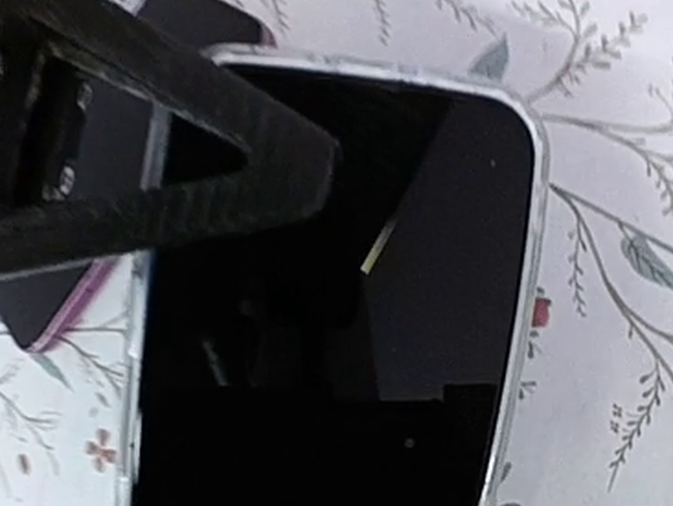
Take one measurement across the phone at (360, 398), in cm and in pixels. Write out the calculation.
True span ≈ 7.0 cm
Edge pixels: (139, 371), (504, 416)
Apparent span = √((504 − 139)² + (416 − 371)²) = 368 px
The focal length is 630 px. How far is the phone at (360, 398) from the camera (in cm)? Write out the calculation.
Distance = focal length × true span ÷ apparent span = 630 × 7.0 ÷ 368 = 12.0 cm
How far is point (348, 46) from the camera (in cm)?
19.0
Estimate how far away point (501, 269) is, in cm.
10.8
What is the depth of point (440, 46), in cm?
17.3
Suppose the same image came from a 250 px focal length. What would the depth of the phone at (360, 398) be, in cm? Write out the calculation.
Distance = focal length × true span ÷ apparent span = 250 × 7.0 ÷ 368 = 4.8 cm
